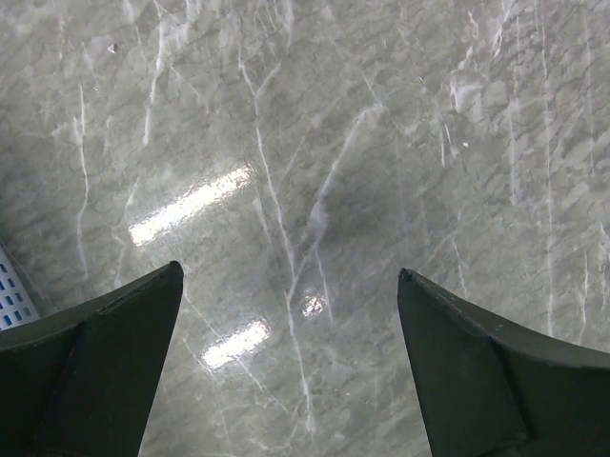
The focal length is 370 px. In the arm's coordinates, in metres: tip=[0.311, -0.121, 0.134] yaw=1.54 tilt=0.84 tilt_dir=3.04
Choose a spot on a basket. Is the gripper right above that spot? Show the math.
Basket: at (17, 311)
Going straight down, the gripper lands at: (283, 247)
Offset right in the image ≈ -0.169 m
Offset up in the image ≈ -0.039 m
Image right, in the arm's axes = (cos(yaw), sin(yaw)) = (cos(1.54), sin(1.54)) = (0.031, 1.000)
Image up, in the arm's axes = (-sin(yaw), cos(yaw)) = (-1.000, 0.031)
Move = offset right × image right + offset up × image up = -0.169 × (0.031, 1.000) + (-0.039) × (-1.000, 0.031) = (0.034, -0.170) m
Target = tip + move = (0.311, -0.121) + (0.034, -0.170) = (0.345, -0.291) m
Length of the move = √(0.034² + (-0.170)²) = 0.173 m
Lined up (within 0.02 m)? 0.173 ≥ 0.02, so no
